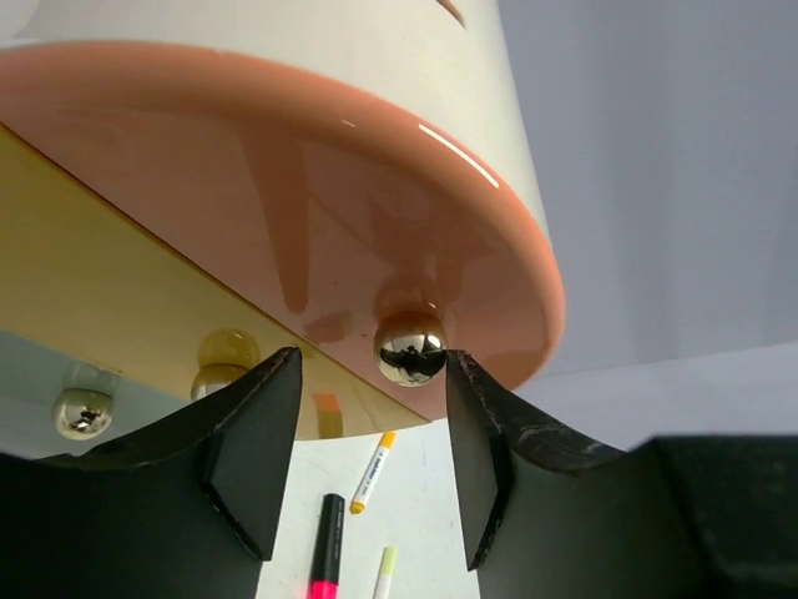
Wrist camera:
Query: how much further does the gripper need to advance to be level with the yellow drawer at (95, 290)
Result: 7 mm.
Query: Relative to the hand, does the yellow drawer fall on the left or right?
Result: Left.
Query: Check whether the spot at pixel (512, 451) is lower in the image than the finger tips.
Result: Yes.
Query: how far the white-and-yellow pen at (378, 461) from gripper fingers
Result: 432 mm.
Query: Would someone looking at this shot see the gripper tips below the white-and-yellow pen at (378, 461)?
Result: No.
